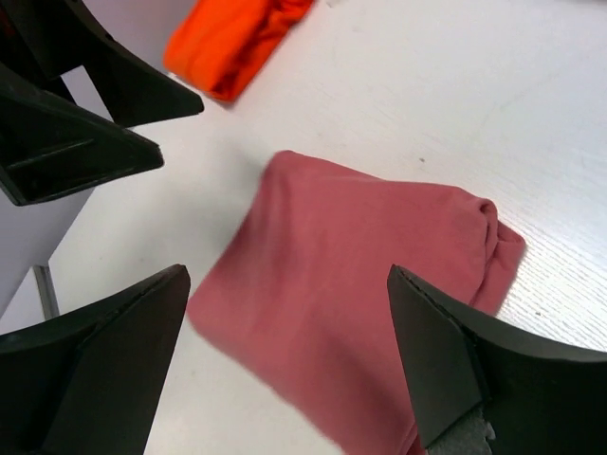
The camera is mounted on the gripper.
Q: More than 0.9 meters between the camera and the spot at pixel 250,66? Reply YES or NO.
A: NO
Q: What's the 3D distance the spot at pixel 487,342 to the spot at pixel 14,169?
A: They're about 0.239 meters apart.
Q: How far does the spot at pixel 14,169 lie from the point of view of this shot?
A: Looks like 0.201 meters.
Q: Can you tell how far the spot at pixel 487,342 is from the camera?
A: The spot at pixel 487,342 sits about 0.075 meters away.
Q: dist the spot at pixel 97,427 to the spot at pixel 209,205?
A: The distance is about 0.411 meters.
